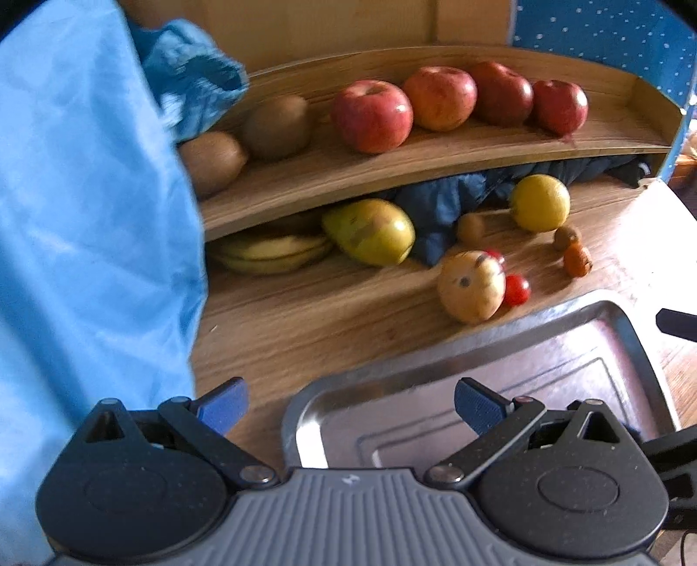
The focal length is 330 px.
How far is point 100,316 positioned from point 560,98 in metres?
0.416

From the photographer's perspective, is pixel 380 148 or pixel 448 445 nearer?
pixel 448 445

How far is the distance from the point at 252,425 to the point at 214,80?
0.253 meters

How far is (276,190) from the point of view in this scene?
9.04 inches

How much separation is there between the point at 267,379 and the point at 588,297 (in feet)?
0.880

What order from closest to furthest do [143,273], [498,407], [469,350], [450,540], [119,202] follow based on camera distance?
[450,540]
[498,407]
[119,202]
[143,273]
[469,350]

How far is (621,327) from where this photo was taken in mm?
209

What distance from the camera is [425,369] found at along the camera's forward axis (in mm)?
208

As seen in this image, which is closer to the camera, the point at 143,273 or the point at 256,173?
the point at 143,273

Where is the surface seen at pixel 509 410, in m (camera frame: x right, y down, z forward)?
(0.051, 0.035, 0.092)

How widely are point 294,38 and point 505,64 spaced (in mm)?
221

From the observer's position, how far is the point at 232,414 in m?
0.115

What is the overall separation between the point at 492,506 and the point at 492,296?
0.174 m

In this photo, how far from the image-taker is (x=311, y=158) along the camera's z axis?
245 mm

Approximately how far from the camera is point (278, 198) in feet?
0.740

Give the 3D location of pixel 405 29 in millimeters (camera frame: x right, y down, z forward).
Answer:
(51, -260, 223)

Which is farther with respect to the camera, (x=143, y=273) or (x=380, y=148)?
(x=380, y=148)

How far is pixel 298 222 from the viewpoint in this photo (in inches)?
10.31

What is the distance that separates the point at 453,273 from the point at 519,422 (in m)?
0.150

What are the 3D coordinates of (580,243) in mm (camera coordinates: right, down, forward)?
(210, -54, 239)

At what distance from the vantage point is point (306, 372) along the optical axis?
8.92 inches

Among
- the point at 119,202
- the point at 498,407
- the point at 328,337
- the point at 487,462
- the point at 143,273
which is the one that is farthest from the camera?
the point at 328,337

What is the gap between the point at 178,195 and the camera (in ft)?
0.608
